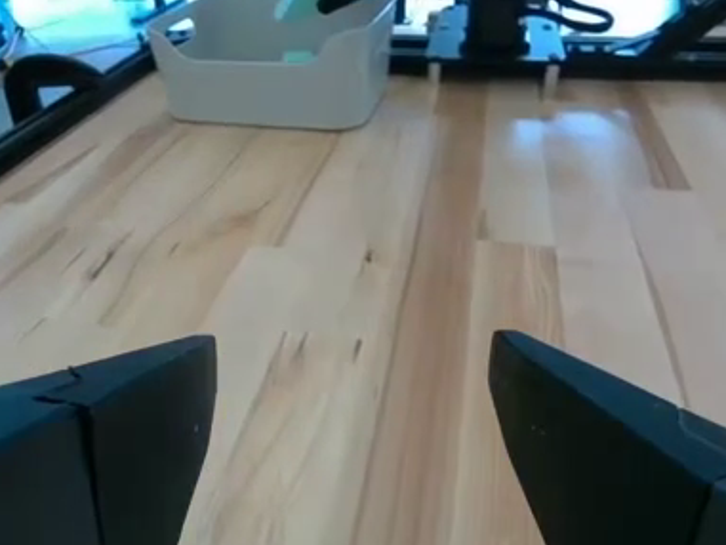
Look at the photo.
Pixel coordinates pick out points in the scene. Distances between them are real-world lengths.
distance from the spot at pixel [138, 212] to the spot at pixel [408, 212]: 17.9 centimetres
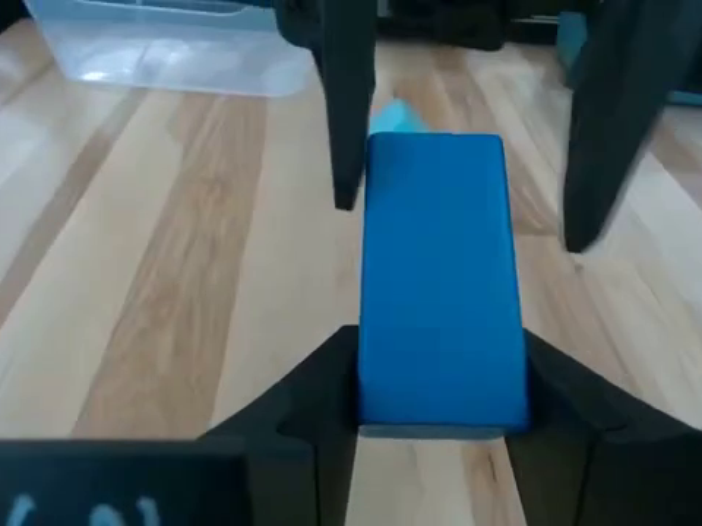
distance from the spot at pixel [73, 127] to the spot at pixel [132, 142]: 4.4 centimetres
